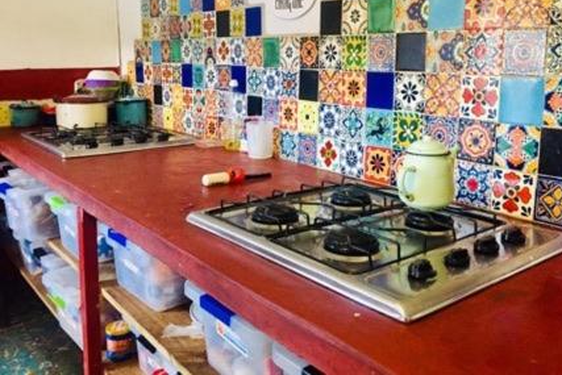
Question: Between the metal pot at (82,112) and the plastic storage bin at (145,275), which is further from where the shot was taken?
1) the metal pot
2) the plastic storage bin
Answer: 1) the metal pot

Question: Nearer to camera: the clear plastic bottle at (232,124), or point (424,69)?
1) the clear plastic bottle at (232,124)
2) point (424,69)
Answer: 2) point (424,69)

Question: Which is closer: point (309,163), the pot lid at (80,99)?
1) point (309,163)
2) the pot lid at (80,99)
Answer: 1) point (309,163)

